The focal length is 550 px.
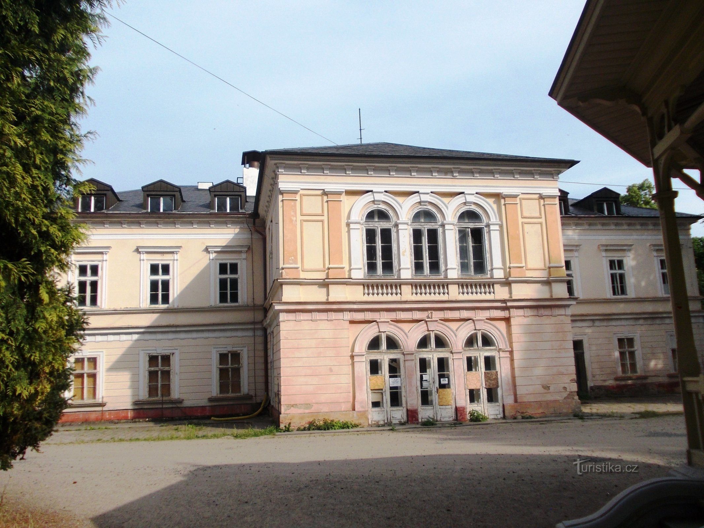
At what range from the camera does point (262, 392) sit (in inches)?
806

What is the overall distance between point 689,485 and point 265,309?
57.1 ft

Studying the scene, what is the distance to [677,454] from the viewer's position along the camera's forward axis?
8.91m

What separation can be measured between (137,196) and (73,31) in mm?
18420

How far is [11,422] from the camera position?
6.00 m

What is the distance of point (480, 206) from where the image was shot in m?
16.8

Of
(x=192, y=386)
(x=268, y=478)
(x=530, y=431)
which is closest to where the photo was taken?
(x=268, y=478)

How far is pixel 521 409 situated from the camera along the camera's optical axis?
15.8 metres

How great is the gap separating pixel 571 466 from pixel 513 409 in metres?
7.88

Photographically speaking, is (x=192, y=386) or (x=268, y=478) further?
(x=192, y=386)

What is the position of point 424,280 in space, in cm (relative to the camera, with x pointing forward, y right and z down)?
(1596, 213, 49)

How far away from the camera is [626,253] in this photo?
2369 centimetres

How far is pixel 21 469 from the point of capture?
33.4 feet

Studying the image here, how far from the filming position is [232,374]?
20.6 m

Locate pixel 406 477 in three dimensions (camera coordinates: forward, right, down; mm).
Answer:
(7730, 774, 3021)

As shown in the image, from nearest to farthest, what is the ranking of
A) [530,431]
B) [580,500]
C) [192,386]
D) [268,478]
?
[580,500] → [268,478] → [530,431] → [192,386]

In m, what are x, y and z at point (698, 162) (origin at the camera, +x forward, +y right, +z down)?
(6.03, 3.83, -1.12)

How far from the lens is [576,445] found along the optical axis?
34.6ft

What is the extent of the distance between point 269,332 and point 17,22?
565 inches

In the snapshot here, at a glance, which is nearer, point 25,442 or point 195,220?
point 25,442

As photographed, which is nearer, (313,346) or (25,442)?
(25,442)

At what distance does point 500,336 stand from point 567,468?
835cm

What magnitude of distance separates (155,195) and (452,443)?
1599 centimetres
